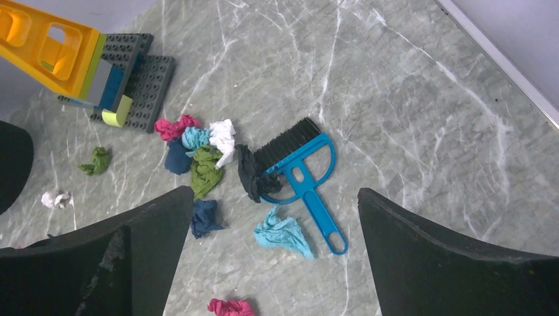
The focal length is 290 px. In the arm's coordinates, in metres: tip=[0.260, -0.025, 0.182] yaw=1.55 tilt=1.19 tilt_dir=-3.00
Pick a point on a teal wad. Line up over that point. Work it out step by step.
Teal wad: at (284, 234)
Going straight down, the gripper lands at: (341, 218)
Offset right in the picture ≈ -0.057 m
Offset up in the picture ≈ -0.016 m
Picture right, in the arm's axes = (cos(yaw), sin(yaw)) = (cos(1.55), sin(1.55)) = (0.021, 1.000)
Picture up, in the arm's axes = (-sin(yaw), cos(yaw)) = (-1.000, 0.021)
Move = offset right × picture right + offset up × picture up = -0.057 × (0.021, 1.000) + (-0.016) × (-1.000, 0.021) = (0.015, -0.057) m
Target = tip + move = (0.260, -0.025) + (0.015, -0.057) = (0.275, -0.082) m
Distance to move = √(0.015² + (-0.057)²) = 0.059 m
Lined up before the move (within 0.02 m)? 0.059 ≥ 0.02, so no
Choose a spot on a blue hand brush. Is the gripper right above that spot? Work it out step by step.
Blue hand brush: at (300, 174)
Going straight down, the gripper lands at: (341, 218)
Offset right in the picture ≈ -0.044 m
Offset up in the picture ≈ 0.051 m
Picture right, in the arm's axes = (cos(yaw), sin(yaw)) = (cos(1.55), sin(1.55)) = (0.021, 1.000)
Picture up, in the arm's axes = (-sin(yaw), cos(yaw)) = (-1.000, 0.021)
Move = offset right × picture right + offset up × picture up = -0.044 × (0.021, 1.000) + 0.051 × (-1.000, 0.021) = (-0.052, -0.043) m
Target = tip + move = (0.260, -0.025) + (-0.052, -0.043) = (0.208, -0.068) m
Distance to move = √((-0.052)² + (-0.043)²) = 0.067 m
Lined up (within 0.02 m)? 0.067 ≥ 0.02, so no
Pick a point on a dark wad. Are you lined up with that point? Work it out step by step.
Dark wad: at (252, 172)
Going straight down, the gripper lands at: (341, 218)
Offset right in the picture ≈ -0.098 m
Offset up in the picture ≈ 0.054 m
Picture right, in the arm's axes = (cos(yaw), sin(yaw)) = (cos(1.55), sin(1.55)) = (0.021, 1.000)
Picture up, in the arm's axes = (-sin(yaw), cos(yaw)) = (-1.000, 0.021)
Move = offset right × picture right + offset up × picture up = -0.098 × (0.021, 1.000) + 0.054 × (-1.000, 0.021) = (-0.056, -0.097) m
Target = tip + move = (0.260, -0.025) + (-0.056, -0.097) = (0.204, -0.122) m
Distance to move = √((-0.056)² + (-0.097)²) = 0.112 m
Lined up (within 0.02 m)? 0.112 ≥ 0.02, so no
